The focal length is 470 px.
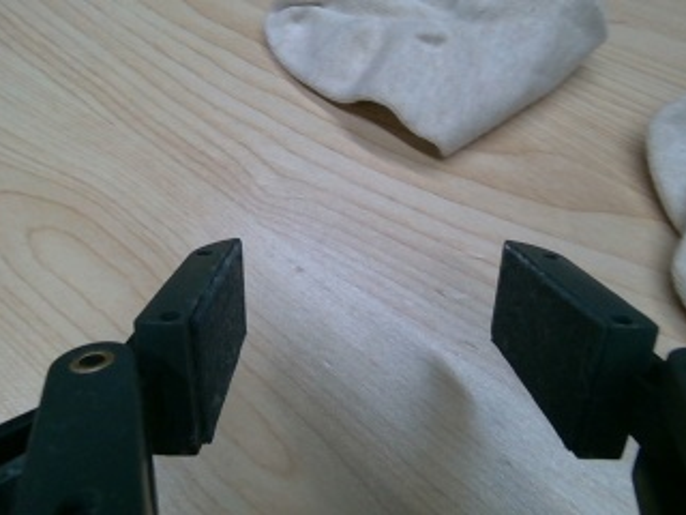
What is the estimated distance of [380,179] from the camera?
6.00 inches

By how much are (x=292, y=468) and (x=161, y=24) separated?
0.593 ft

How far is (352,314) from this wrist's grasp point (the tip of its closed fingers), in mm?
17

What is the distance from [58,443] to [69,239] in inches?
3.99

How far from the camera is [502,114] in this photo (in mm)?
161

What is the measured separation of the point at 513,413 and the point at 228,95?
141 mm

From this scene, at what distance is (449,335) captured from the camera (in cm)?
12.5

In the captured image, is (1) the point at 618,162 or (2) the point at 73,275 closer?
(2) the point at 73,275

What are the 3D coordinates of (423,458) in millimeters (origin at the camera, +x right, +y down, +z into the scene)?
(19, 47, 109)

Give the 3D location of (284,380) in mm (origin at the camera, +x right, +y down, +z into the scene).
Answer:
(-15, 31, 117)

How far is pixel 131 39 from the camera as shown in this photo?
18.6 cm

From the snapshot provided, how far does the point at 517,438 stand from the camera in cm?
11.2

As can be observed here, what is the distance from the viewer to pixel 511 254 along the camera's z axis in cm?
9.3

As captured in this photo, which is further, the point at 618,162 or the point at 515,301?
the point at 618,162

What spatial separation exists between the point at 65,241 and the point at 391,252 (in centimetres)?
9.6

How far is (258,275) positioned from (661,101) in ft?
0.545

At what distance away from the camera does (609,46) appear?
19.7 cm

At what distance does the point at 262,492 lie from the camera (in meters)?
0.103

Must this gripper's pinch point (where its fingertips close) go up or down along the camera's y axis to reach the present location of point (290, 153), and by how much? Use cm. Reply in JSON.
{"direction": "up", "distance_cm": 4.1}

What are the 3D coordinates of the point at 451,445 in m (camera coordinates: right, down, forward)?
(0.026, 0.044, 0.111)

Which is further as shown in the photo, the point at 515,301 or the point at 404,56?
the point at 404,56

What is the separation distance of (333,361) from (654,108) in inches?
6.18

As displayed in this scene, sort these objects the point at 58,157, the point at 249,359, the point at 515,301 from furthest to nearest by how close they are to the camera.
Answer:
1. the point at 58,157
2. the point at 249,359
3. the point at 515,301

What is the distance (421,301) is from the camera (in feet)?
0.426

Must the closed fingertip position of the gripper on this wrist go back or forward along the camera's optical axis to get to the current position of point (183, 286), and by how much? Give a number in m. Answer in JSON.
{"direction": "back", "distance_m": 0.036}

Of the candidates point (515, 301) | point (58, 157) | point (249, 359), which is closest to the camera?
point (515, 301)

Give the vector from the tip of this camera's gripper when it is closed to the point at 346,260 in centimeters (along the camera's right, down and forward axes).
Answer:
(-0.5, -0.6, 2.3)
